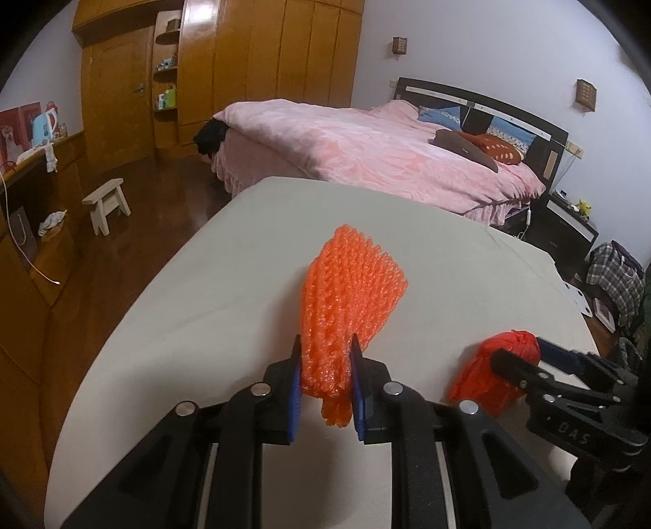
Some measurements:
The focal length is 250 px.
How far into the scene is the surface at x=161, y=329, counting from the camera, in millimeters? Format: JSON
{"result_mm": 168}
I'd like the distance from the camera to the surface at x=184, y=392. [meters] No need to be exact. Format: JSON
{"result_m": 0.14}
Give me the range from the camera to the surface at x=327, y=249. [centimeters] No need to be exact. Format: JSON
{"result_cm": 16}
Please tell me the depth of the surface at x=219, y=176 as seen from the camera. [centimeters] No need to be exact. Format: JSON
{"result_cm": 135}
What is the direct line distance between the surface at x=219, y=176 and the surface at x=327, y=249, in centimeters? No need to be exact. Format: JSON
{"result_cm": 149}
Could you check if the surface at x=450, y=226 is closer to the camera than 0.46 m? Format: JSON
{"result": true}
